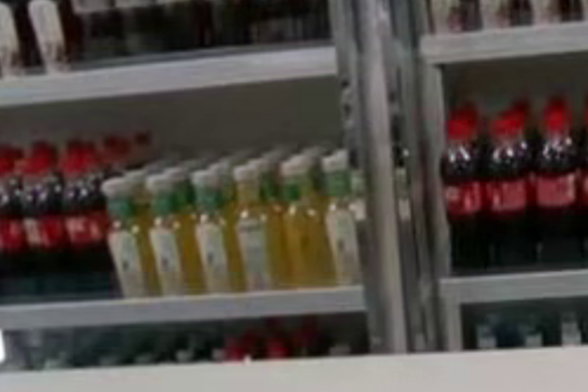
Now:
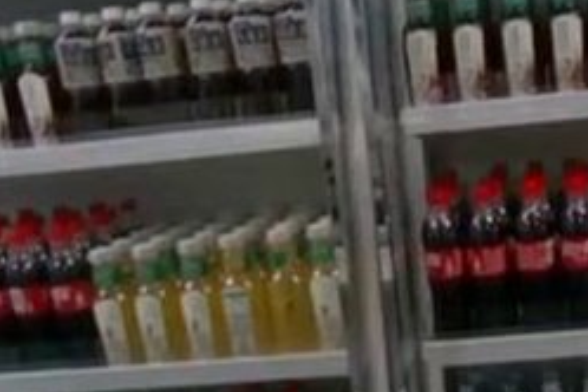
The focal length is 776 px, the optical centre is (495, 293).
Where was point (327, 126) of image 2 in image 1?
[343, 55]
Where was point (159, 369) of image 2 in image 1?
[174, 302]
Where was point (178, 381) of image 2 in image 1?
[193, 315]
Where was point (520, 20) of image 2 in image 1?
out of view
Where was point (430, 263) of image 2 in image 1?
[449, 198]
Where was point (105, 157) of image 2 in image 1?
[117, 84]
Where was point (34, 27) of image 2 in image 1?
out of view
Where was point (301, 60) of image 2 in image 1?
out of view
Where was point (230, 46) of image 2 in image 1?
out of view
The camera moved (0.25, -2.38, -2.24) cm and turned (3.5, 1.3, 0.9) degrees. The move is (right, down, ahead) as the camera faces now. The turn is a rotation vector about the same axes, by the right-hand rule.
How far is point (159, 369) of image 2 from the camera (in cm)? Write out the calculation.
In image 1: (174, 302)
Lens distortion: small
Corrected for the turn = (174, 302) rotated by (-3.5, -1.3, -0.9) degrees = (153, 355)
Parallax in y = 355 - 369 = -14 px
Pixels from centre = 355 - 293 = 62 px
Depth = (focal length · move down - pixels from centre · move ahead) / parallax = (776 · (-2.38) - 62 · (-2.24)) / (-14) = (-1846.88 - (-138.88)) / (-14) = -1708 / (-14) = 122.0 cm
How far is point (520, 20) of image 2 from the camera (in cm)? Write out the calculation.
In image 1: out of view, so can't triangulate
Depth by eye ≈ 115.2 cm
